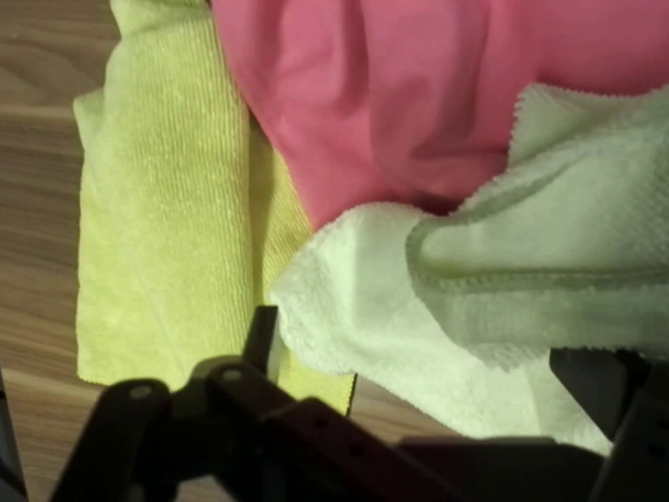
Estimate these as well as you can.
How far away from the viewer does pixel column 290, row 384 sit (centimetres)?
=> 25.9
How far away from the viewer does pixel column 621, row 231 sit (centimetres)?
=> 12.5
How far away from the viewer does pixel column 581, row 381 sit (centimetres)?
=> 14.4
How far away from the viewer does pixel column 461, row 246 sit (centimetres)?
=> 14.8
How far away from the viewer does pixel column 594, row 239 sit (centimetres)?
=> 12.8
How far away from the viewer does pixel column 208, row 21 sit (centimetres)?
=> 18.2
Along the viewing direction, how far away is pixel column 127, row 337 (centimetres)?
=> 28.0
